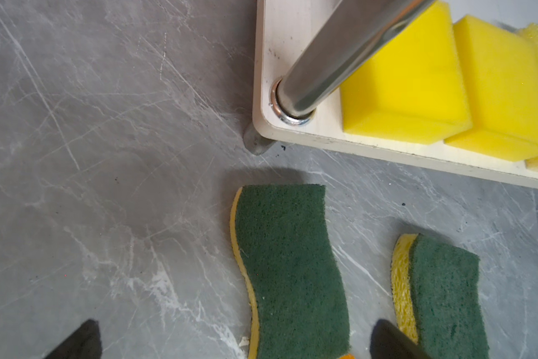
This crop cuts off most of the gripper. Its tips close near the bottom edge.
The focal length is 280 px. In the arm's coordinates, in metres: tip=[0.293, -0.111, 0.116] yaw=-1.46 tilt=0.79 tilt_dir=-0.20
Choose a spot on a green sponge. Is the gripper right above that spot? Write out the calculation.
Green sponge: at (289, 274)
Spot straight below the gripper: (188, 300)
Offset right in the picture: about 0.063 m
Offset up in the picture: about 0.016 m
Picture right, in the arm's axes = (cos(yaw), sin(yaw)) = (cos(-1.46), sin(-1.46)) = (0.111, -0.994)
Picture up, in the arm's axes = (-sin(yaw), cos(yaw)) = (0.994, 0.111)
Move = offset right * picture right + offset up * picture up = 0.063 * (0.111, -0.994) + 0.016 * (0.994, 0.111) = (0.023, -0.061) m
New position = tip + move = (0.293, -0.111) + (0.023, -0.061) = (0.316, -0.172) m
Distance to move = sqrt(0.023^2 + (-0.061)^2) = 0.065 m
Lined up (within 0.02 m)? 0.065 >= 0.02, so no
